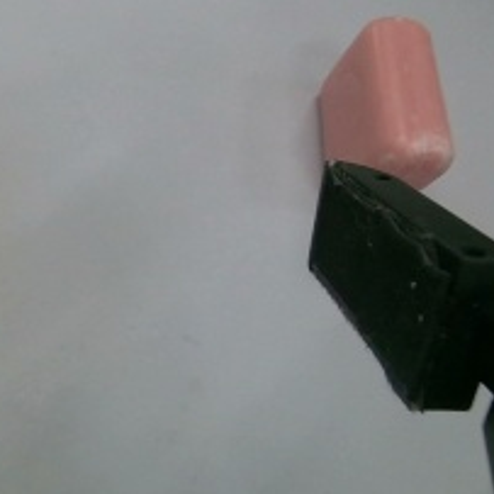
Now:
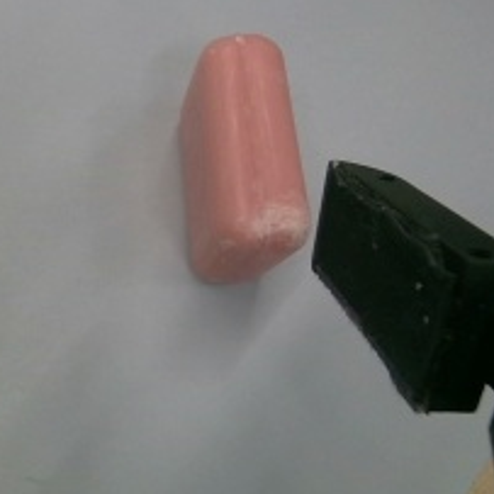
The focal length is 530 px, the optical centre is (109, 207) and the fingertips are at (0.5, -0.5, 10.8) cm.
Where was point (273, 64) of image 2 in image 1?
[425, 41]
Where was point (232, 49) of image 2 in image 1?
[392, 26]
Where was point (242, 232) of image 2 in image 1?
[402, 148]
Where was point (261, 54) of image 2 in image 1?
[416, 33]
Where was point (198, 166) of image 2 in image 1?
[350, 113]
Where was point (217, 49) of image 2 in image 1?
[378, 26]
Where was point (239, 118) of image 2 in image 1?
[399, 71]
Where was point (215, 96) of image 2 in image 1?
[376, 55]
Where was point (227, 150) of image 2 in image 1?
[388, 92]
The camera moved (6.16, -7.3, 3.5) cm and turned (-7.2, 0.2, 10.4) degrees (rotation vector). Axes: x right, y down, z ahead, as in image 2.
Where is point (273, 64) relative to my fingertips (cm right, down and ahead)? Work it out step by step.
In image 1: (425, 41)
Lens distortion: small
With the camera's turn undone = (425, 41) rotated by (7.2, -0.2, -10.4) degrees = (397, -93)
Disparity in y = -93 - 64 = -157 px
Pixels from centre = -93 - 207 = -300 px
Depth = (focal length · move down - pixels from centre · move ahead) / disparity = (530 · (-7.3) - (-300) · 3.5) / (-157) = (-3869 - (-1050)) / (-157) = -2819 / (-157) = 18.0 cm
Right of the camera = (x - centre x) · depth / focal length = (273 - 109) · 18.0 / 530 = 5.6 cm
Down from the camera = (y - centre y) · depth / focal length = (64 - 207) · 18.0 / 530 = -4.9 cm
From the fingertips = (right, down, depth) - fingertips = (5.6, -4.9, 18.0) - (0.5, -0.5, 10.8) = (5.1, -4.4, 7.2) cm
Between the fingers? no
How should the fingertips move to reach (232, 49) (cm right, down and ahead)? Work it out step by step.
In image 1: (392, 26)
Lens distortion: small
With the camera's turn undone = (392, 26) rotated by (7.2, -0.2, -10.4) degrees = (361, -104)
Disparity in y = -104 - 49 = -153 px
Pixels from centre = -104 - 207 = -311 px
Depth = (focal length · move down - pixels from centre · move ahead) / disparity = (530 · (-7.3) - (-311) · 3.5) / (-153) = (-3869 - (-1088.5)) / (-153) = -2780.5 / (-153) = 18.2 cm
Right of the camera = (x - centre x) · depth / focal length = (232 - 109) · 18.2 / 530 = 4.2 cm
Down from the camera = (y - centre y) · depth / focal length = (49 - 207) · 18.2 / 530 = -5.4 cm
From the fingertips = (right, down, depth) - fingertips = (4.2, -5.4, 18.2) - (0.5, -0.5, 10.8) = (3.7, -4.9, 7.4) cm
Between the fingers? no
